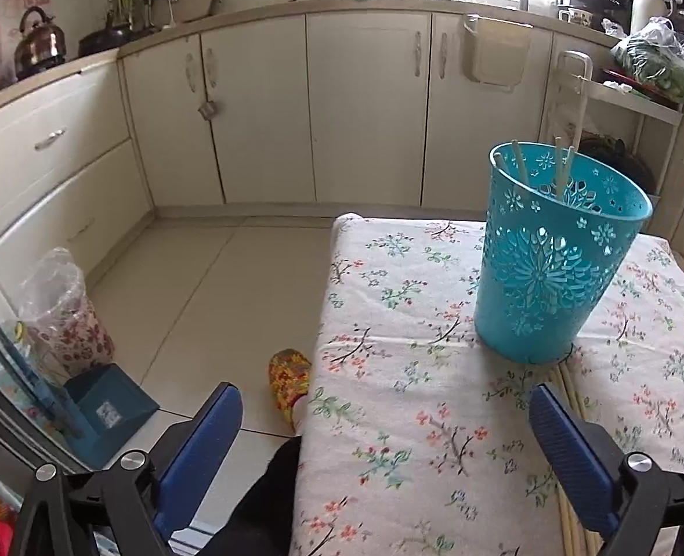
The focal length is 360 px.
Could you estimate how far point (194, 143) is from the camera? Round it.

Looks like 46 inches.

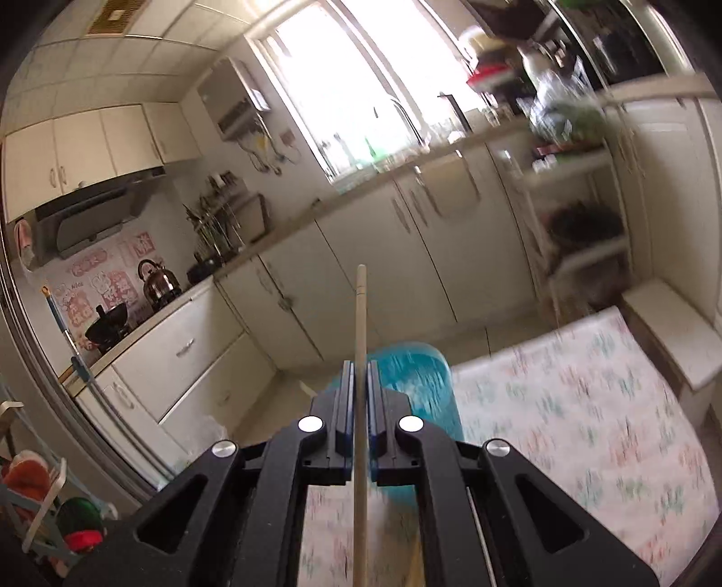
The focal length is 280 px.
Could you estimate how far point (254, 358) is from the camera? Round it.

Looks like 60 inches.

